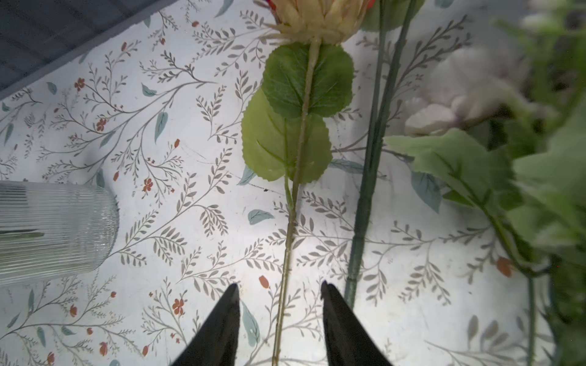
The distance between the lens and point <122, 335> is 0.19 meters.
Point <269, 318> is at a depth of 0.16 meters.
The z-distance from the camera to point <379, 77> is 0.16 meters.
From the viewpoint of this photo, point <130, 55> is 0.24 meters away.
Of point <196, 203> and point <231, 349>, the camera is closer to point <231, 349>.
